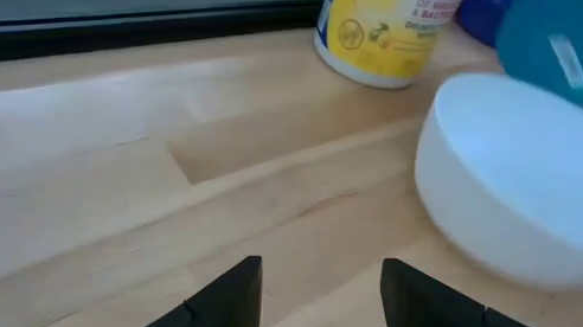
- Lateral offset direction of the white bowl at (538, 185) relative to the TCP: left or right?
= right
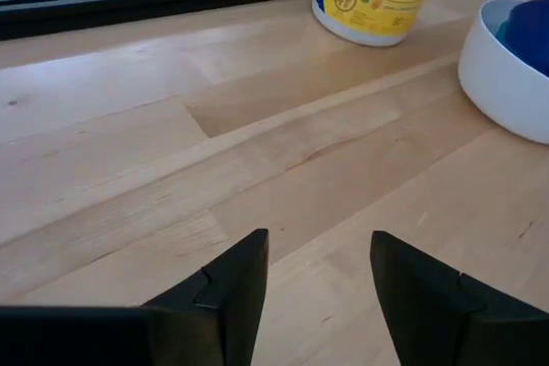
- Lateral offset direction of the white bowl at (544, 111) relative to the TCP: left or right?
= right
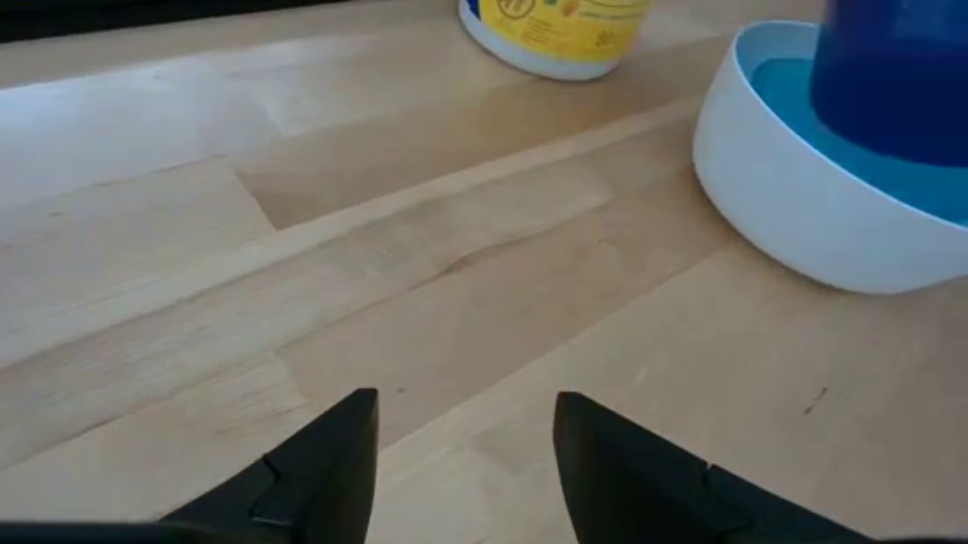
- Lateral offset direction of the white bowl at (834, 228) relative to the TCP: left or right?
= right
